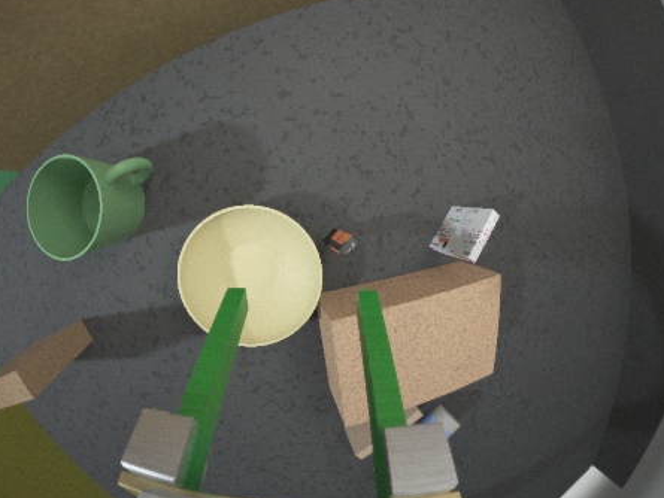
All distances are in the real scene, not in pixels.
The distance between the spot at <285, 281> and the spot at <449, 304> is 5.7 inches.
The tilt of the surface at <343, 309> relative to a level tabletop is 90 deg.
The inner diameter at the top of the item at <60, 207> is 2.8 inches.
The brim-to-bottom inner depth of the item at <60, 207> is 3.2 inches.
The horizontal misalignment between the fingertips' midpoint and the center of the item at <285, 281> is 1.3 inches.
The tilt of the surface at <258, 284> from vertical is 90 deg.
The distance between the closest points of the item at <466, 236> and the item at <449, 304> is 0.7 inches.
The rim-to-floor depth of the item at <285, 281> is 1.2 inches.
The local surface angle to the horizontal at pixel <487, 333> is 0 deg.
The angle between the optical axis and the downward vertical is 16 deg.
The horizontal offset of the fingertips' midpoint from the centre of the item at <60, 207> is 6.9 inches.
